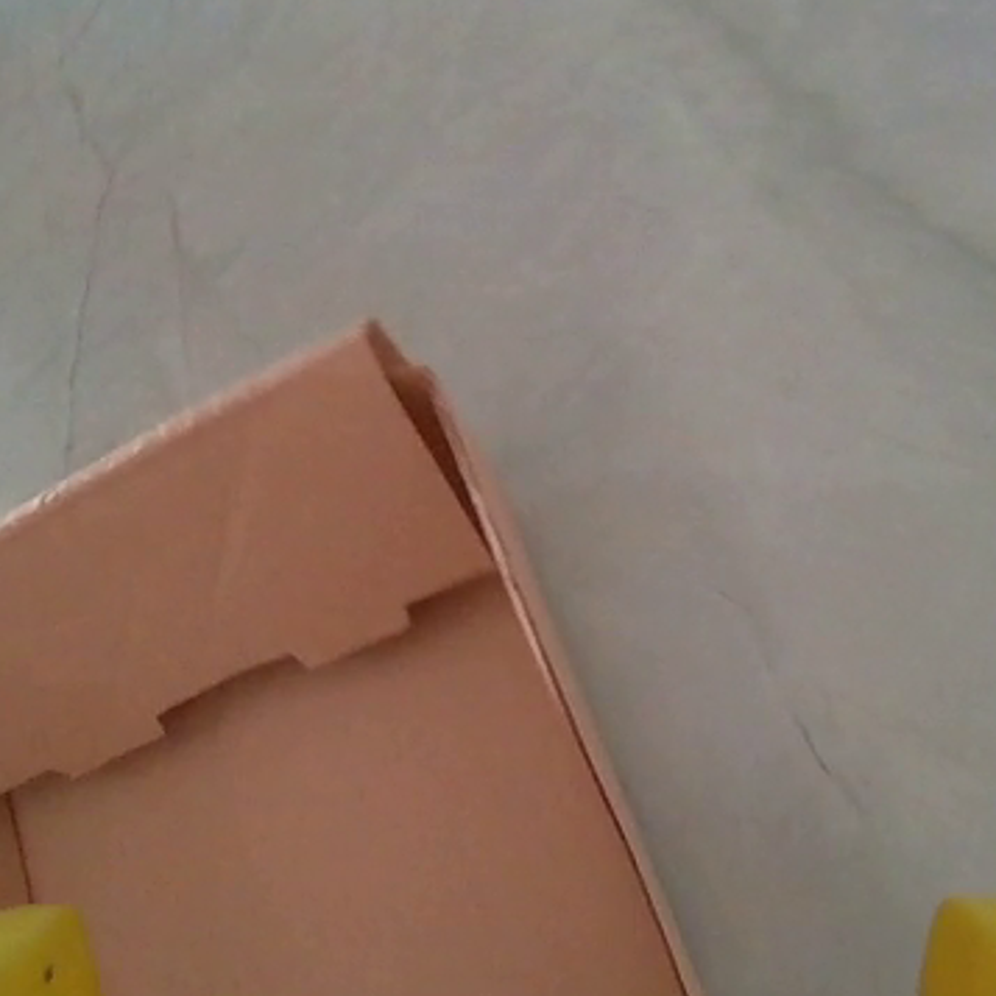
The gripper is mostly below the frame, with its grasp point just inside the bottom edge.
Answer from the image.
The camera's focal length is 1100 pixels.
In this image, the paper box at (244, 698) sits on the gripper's left.
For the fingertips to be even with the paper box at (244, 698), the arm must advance 8.5 centimeters.
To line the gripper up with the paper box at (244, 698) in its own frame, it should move 4.3 centimeters left and 3.0 centimeters down.
